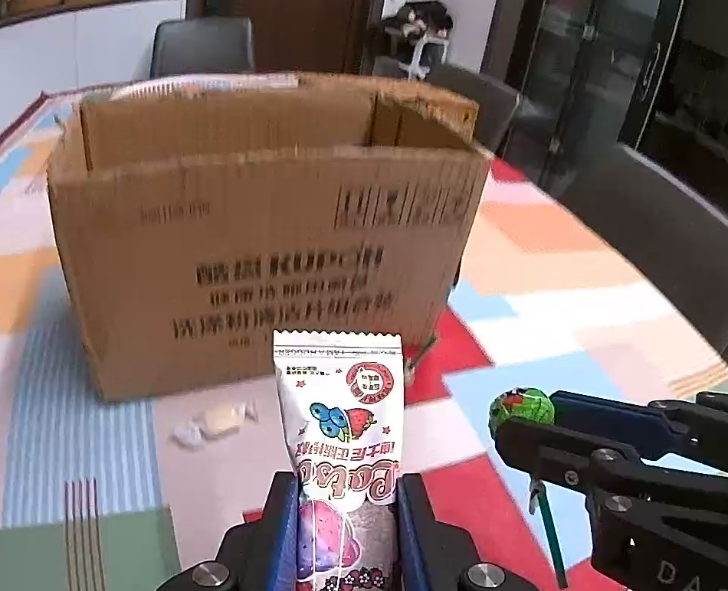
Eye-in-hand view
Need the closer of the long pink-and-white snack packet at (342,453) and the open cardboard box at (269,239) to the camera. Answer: long pink-and-white snack packet
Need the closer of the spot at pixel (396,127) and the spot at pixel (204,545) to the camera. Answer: spot at pixel (204,545)
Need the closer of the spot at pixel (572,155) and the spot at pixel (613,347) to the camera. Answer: spot at pixel (613,347)
